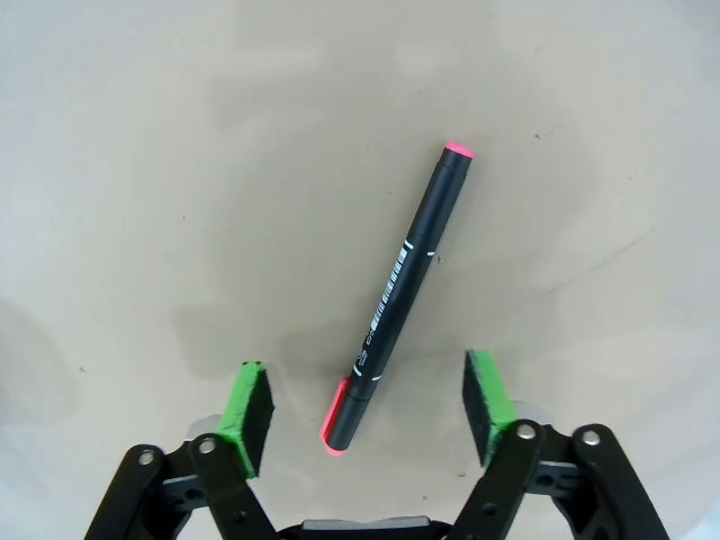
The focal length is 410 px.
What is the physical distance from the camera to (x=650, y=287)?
0.467ft

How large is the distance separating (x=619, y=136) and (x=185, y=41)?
0.145 m

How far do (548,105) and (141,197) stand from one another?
5.41 inches

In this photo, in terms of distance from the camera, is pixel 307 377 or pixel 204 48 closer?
pixel 204 48

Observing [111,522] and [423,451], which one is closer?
[111,522]

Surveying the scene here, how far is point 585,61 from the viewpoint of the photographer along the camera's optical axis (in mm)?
104

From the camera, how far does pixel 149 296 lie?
14.1cm

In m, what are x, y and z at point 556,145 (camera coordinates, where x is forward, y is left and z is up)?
(0.118, -0.064, 0.043)

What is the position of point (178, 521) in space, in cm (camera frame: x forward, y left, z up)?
(9.1, 5.0, -6.7)

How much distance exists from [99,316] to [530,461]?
0.534 feet

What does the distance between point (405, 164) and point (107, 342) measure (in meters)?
0.141

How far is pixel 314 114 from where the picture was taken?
114 mm

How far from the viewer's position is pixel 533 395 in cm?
16.6

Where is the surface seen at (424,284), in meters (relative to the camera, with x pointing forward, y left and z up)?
(0.140, -0.022, -0.002)

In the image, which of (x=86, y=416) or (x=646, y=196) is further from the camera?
(x=86, y=416)

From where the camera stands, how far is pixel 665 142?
0.115 m

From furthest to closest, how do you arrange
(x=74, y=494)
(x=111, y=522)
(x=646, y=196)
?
(x=74, y=494) → (x=646, y=196) → (x=111, y=522)

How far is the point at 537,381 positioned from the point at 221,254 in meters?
0.138

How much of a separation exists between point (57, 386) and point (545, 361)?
0.234 metres

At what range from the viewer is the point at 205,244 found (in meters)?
0.132

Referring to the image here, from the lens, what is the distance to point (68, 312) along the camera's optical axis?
144 millimetres

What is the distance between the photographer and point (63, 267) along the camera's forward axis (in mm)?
134

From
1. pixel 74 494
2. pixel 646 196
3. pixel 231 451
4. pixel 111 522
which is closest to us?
pixel 111 522
